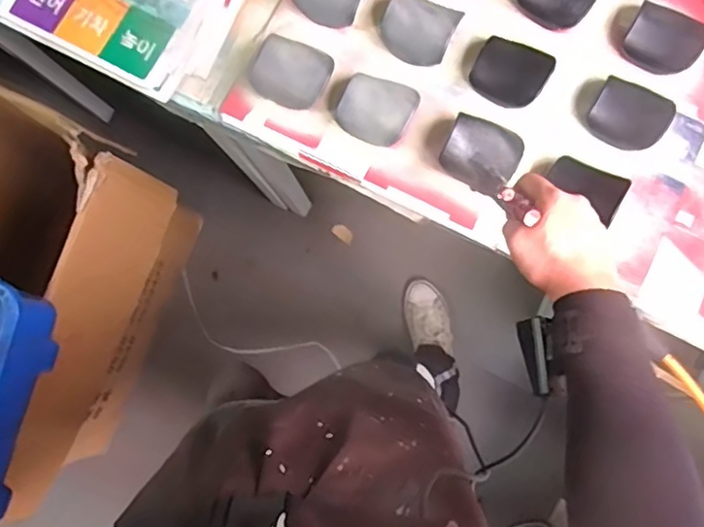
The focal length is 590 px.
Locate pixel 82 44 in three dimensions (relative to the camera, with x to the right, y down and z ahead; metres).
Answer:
(-0.365, -0.298, 0.824)

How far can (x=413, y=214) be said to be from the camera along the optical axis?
2.520ft

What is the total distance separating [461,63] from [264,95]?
26.3 cm

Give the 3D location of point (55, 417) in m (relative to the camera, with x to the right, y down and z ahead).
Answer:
(-0.514, 0.269, 1.071)

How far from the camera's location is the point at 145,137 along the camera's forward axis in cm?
161.0

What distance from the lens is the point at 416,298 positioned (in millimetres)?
1484

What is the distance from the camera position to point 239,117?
0.791 m

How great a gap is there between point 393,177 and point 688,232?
0.382 metres

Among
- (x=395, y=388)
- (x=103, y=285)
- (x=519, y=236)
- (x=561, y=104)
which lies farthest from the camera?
(x=103, y=285)

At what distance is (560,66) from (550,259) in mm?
384

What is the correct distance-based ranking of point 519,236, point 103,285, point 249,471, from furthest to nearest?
point 103,285 > point 519,236 > point 249,471

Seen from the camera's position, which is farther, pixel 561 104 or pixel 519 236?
pixel 561 104

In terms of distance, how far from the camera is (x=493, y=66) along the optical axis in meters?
0.752

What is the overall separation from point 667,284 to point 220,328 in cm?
121.5

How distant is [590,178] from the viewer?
71.8 cm

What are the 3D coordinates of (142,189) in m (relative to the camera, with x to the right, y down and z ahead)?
(-0.367, -0.130, 1.067)

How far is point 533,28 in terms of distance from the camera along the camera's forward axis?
777mm

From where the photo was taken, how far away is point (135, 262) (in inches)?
43.67

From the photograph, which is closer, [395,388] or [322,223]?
[395,388]

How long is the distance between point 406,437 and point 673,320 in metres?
0.397

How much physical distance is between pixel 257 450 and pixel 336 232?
3.745ft

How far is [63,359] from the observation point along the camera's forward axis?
41.04 inches

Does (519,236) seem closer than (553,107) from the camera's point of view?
Yes
